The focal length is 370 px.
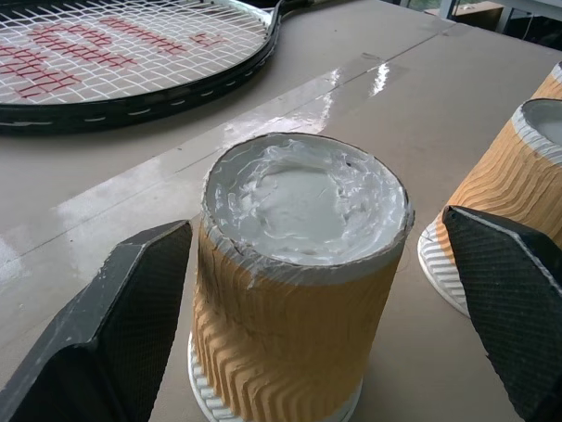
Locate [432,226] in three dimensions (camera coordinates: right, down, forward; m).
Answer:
(0.082, 0.009, 0.198)

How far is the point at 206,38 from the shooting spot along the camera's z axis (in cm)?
36.9

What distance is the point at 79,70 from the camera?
0.284m

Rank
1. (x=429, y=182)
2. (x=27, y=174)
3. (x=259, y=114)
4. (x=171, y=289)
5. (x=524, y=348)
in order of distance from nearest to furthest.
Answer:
(x=524, y=348) < (x=171, y=289) < (x=27, y=174) < (x=429, y=182) < (x=259, y=114)

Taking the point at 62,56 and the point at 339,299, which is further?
the point at 62,56

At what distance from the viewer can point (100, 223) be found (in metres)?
0.181

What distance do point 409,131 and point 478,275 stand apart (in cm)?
22.5

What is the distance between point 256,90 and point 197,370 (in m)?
0.250

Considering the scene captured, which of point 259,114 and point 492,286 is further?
point 259,114

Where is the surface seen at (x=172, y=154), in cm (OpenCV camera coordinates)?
(-6.9, -3.6, 23.3)

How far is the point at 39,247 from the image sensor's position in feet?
0.545

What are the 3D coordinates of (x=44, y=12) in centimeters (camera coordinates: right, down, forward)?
(-24.0, -20.1, 36.9)

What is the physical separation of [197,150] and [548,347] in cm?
21.3

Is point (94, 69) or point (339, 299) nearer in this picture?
point (339, 299)

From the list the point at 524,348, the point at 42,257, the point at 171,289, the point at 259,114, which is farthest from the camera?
the point at 259,114

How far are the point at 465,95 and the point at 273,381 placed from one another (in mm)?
351

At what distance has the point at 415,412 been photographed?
0.125m

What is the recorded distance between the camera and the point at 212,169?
9.1cm

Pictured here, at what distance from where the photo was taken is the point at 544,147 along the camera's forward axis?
12.5cm

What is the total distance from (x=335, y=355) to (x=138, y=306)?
0.048 m

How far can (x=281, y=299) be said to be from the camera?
7.6 cm

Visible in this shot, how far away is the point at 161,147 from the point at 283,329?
0.187m

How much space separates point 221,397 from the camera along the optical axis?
0.348 feet
